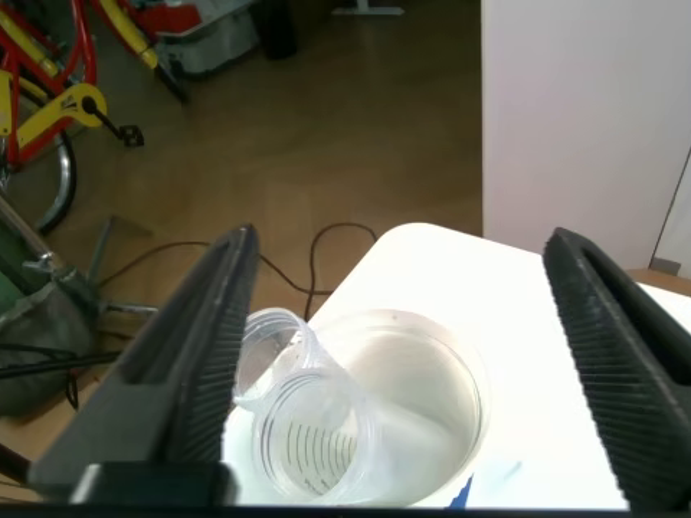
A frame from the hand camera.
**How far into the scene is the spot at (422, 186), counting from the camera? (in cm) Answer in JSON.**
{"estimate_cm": 161.5}

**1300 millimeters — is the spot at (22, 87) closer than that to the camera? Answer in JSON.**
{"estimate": false}

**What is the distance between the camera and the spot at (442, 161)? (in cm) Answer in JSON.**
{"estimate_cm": 168.1}

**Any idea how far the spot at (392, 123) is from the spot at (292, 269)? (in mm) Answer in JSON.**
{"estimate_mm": 836}

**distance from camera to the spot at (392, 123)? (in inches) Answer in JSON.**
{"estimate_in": 76.0}

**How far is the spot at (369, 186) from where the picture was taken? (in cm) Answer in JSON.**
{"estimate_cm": 167.6}

